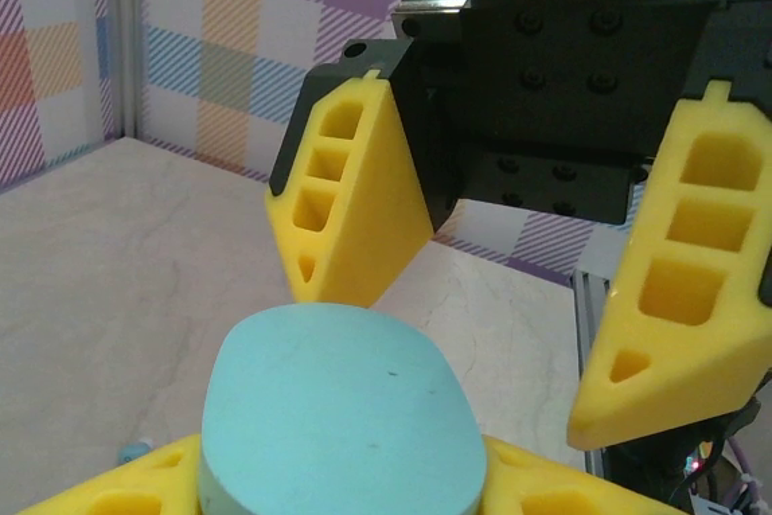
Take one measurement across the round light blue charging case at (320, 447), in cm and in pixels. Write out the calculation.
True size ≈ 3.6 cm
Edge pixels: (201, 447), (483, 447)
Size in pixels = 483 - 201 = 282 px
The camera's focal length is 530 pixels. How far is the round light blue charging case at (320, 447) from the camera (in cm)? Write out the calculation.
Depth = focal length · true size / size in pixels = 530 · 3.6 / 282 = 6.8 cm
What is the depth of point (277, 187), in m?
0.13
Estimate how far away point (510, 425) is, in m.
0.49
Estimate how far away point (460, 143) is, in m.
0.16
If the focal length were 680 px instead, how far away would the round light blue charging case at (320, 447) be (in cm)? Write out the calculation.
Depth = focal length · true size / size in pixels = 680 · 3.6 / 282 = 8.7 cm
